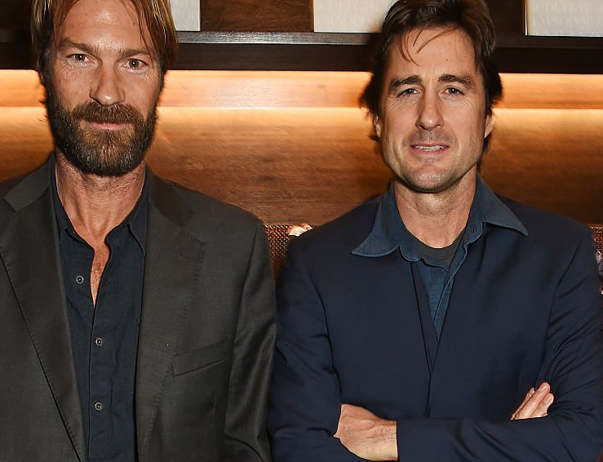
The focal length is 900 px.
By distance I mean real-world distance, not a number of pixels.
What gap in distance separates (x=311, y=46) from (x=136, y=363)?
101 centimetres

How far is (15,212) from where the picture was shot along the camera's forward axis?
188cm

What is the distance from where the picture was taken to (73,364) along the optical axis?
5.76 ft

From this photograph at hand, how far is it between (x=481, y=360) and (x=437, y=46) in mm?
707

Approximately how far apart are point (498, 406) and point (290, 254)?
0.57m

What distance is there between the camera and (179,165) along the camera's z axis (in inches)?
107

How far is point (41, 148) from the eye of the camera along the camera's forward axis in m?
2.69

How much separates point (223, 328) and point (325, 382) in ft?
0.81

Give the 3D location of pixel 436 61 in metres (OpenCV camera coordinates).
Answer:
(0.30, -0.38, 2.03)

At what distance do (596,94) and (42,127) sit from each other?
1723mm

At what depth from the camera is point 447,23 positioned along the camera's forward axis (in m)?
2.07

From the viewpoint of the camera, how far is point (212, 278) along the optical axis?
1904 mm

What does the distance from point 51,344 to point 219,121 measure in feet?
3.77

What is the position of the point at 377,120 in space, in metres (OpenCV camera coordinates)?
(0.18, -0.26, 2.13)

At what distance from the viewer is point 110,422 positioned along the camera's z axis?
5.86 feet

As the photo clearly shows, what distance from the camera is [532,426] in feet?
5.90

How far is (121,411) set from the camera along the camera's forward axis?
1.79 metres

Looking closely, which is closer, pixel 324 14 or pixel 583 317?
pixel 583 317

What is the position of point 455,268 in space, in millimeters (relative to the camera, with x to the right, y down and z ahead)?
(337, 81, 1969)

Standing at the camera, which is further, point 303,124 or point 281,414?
point 303,124

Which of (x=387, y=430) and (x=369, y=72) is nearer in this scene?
(x=387, y=430)
